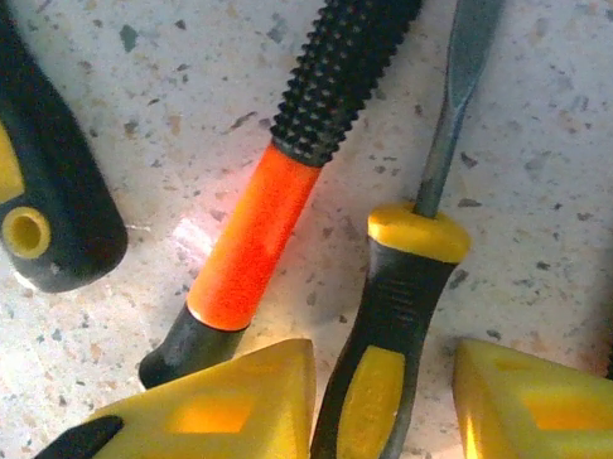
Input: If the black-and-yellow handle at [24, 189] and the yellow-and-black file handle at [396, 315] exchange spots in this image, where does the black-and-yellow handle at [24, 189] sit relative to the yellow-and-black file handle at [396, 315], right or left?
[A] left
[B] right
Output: [B]
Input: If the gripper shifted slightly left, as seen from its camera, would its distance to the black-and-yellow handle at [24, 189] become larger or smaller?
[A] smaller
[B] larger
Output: [A]
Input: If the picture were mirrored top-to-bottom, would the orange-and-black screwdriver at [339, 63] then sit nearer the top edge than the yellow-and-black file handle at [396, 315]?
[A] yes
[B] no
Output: [B]
